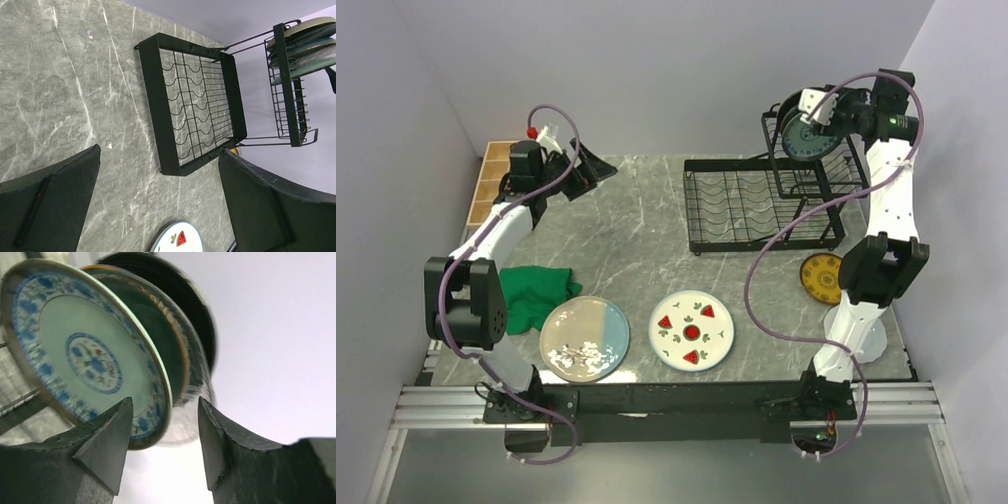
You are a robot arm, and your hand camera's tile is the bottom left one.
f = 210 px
Is the robot's tool lined up with the blue-patterned plate at <89, 351>, allowing 1.5 inches of error? True or false?
Answer: false
What is the projected distance from the fingertips to the blue-patterned plate at <89, 351> along the approach direction in inches?
Answer: 1.4 inches
